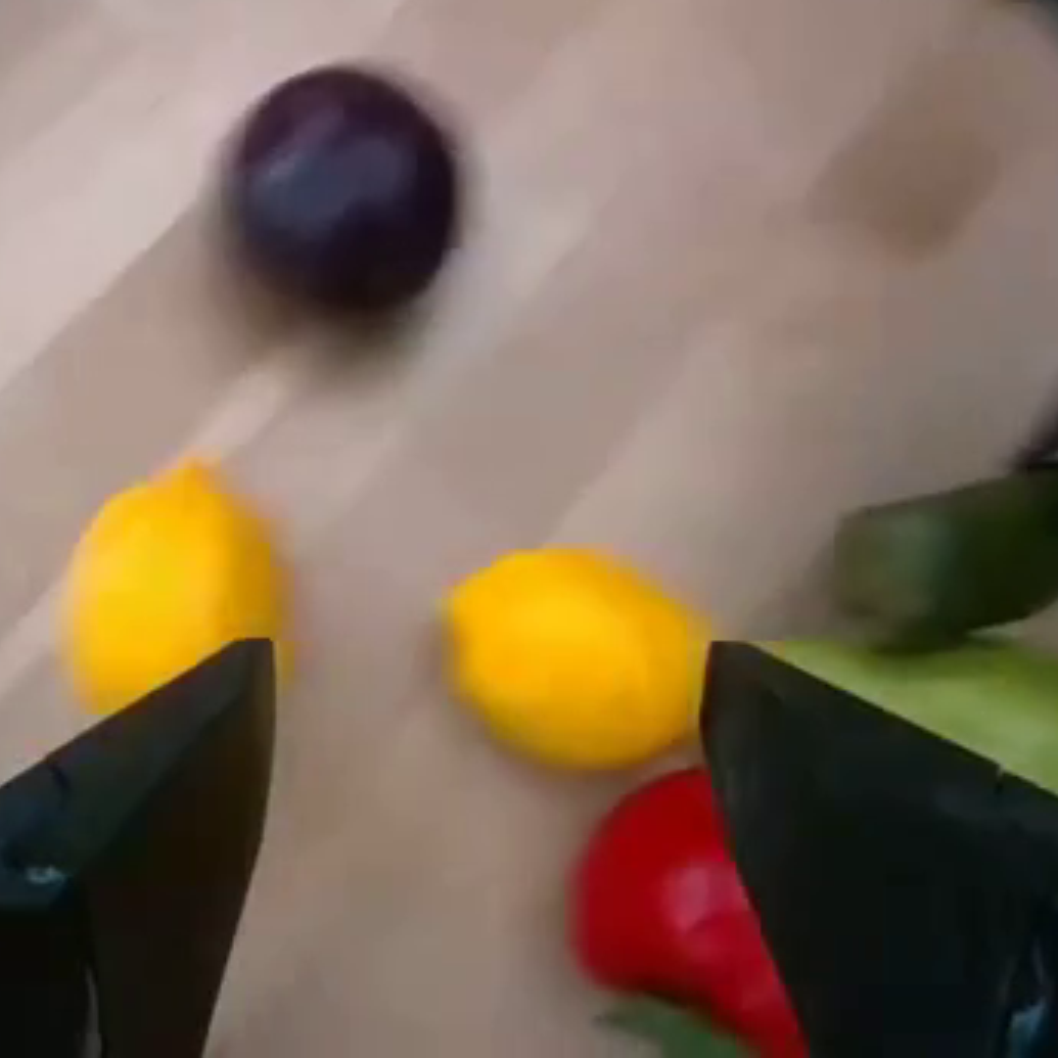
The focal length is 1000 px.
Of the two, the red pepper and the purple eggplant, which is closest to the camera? the red pepper
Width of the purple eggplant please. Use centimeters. around 6.1 cm
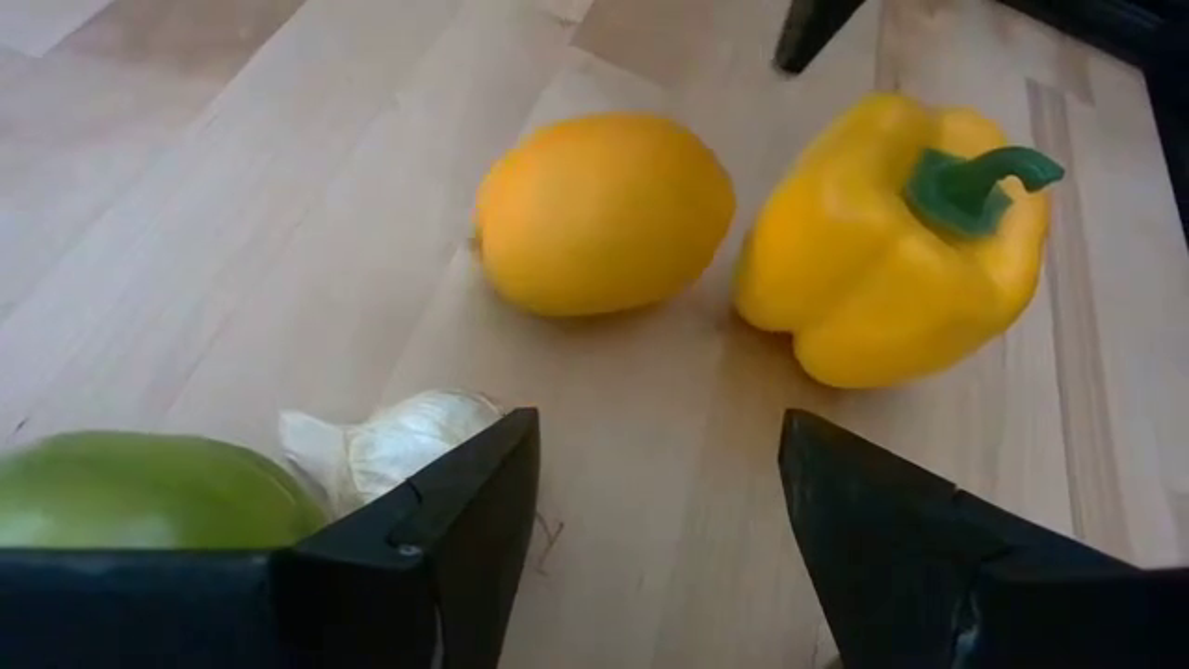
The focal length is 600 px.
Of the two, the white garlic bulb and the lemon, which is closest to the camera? the white garlic bulb
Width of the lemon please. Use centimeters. around 7.5 cm
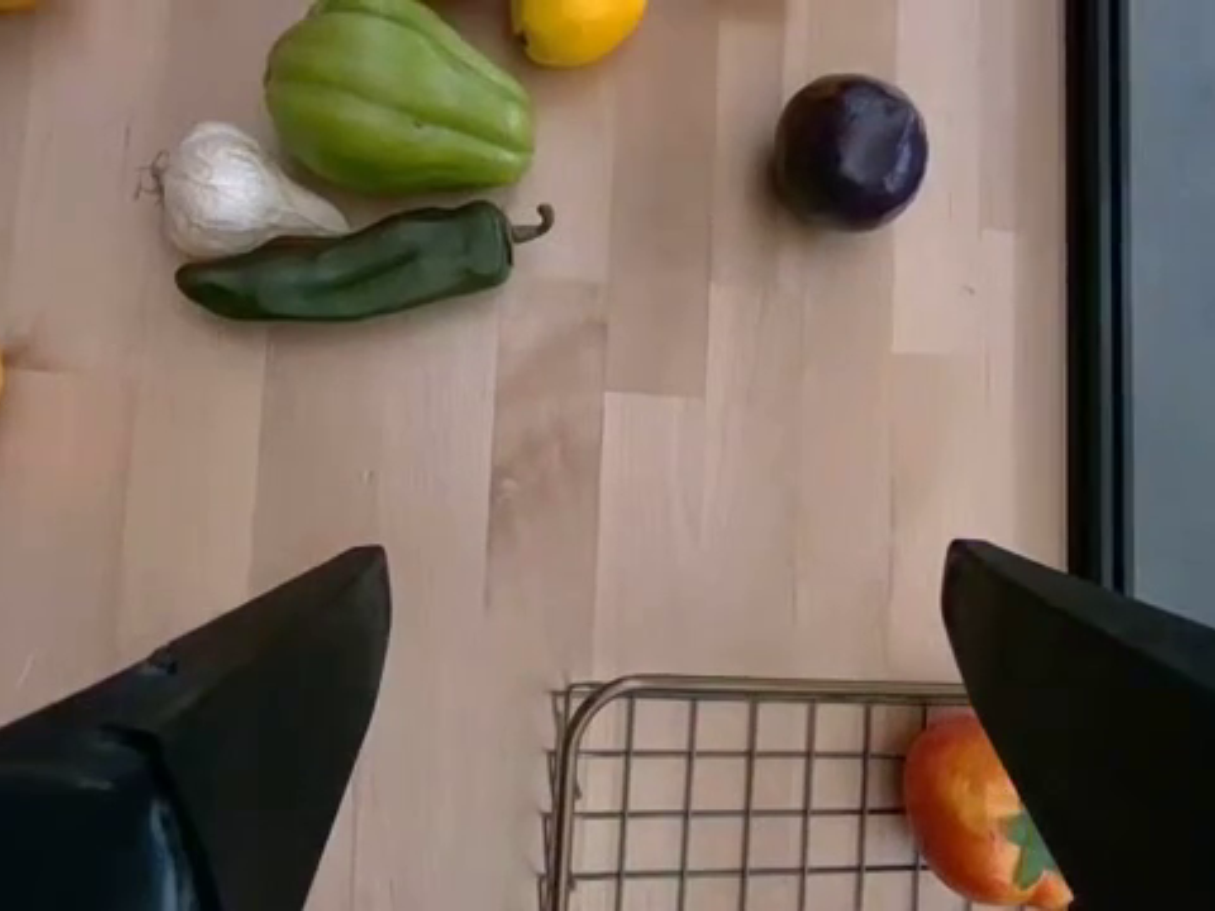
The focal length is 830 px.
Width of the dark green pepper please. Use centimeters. around 3.3 cm
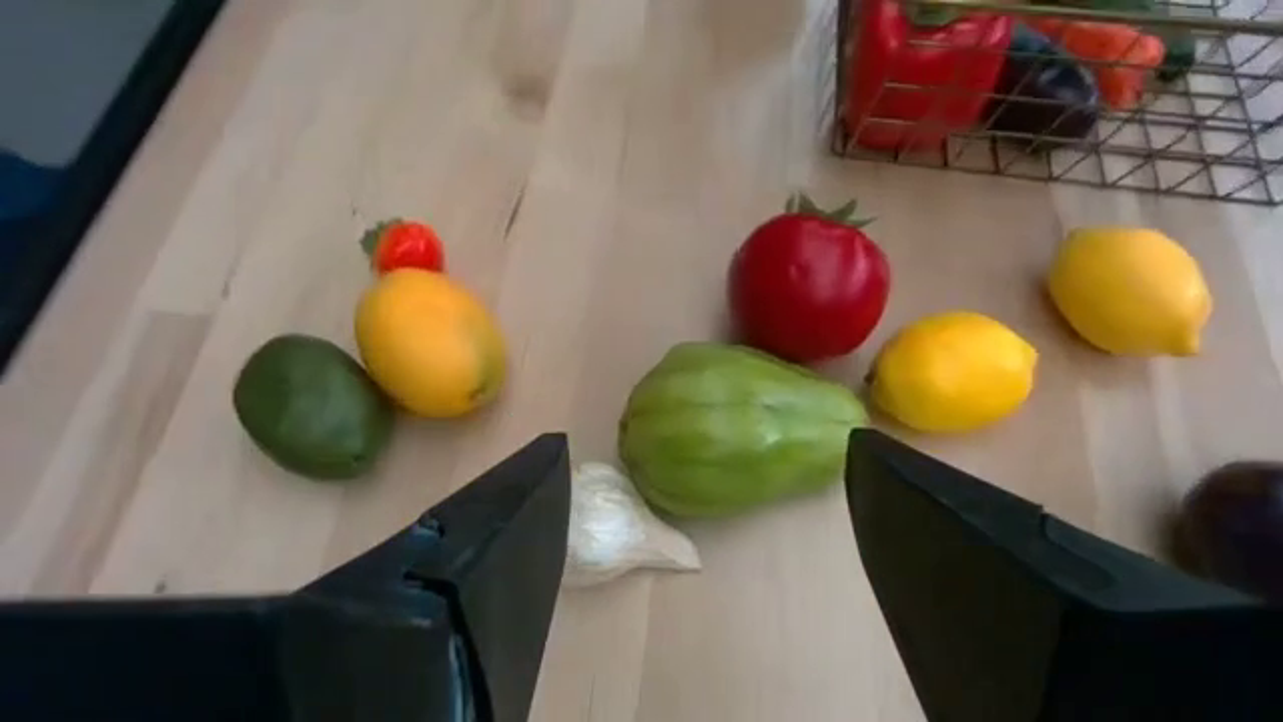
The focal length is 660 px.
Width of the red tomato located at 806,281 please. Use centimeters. around 6.6 cm
